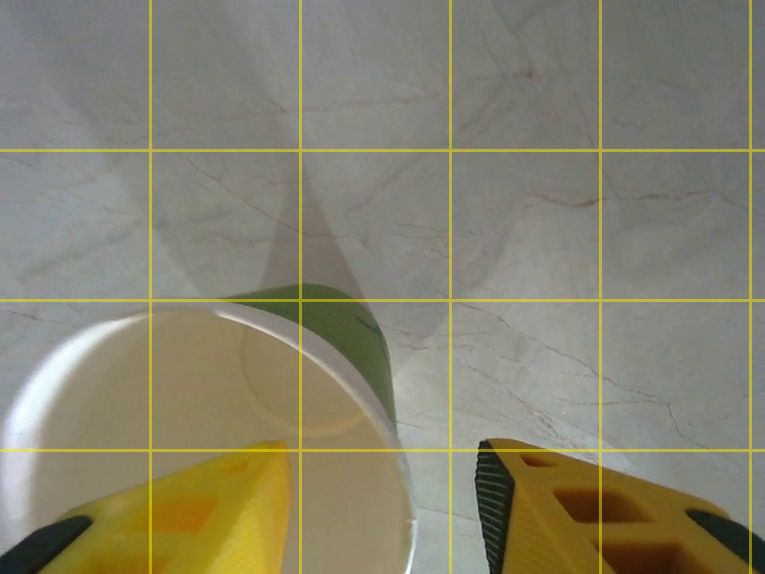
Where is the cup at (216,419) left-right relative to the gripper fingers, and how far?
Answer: 60 millimetres left
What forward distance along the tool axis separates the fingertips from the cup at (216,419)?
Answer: about 65 millimetres
